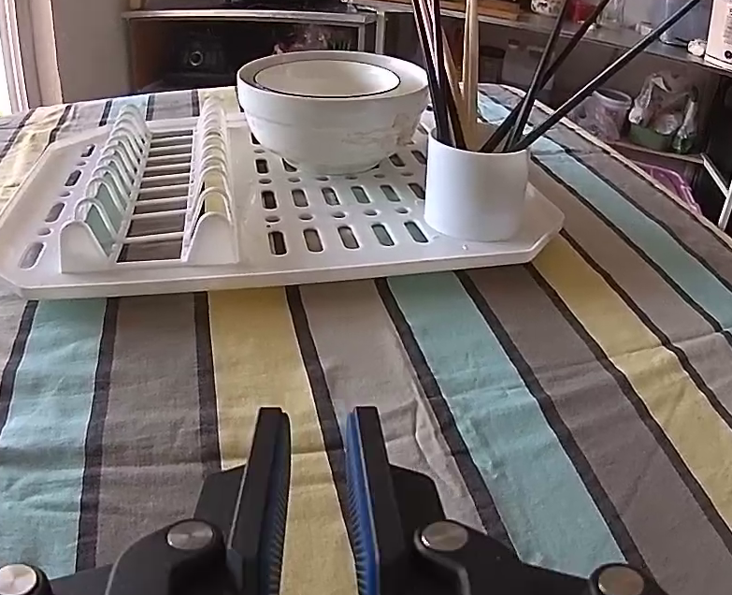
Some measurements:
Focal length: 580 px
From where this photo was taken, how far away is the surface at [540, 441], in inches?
9.7
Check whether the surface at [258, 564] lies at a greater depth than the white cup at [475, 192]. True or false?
false
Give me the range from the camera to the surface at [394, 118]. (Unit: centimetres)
40.5
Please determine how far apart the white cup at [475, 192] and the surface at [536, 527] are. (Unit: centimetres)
20.8
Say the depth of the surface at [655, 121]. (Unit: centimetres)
152.8
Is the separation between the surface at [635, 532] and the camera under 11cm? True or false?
false
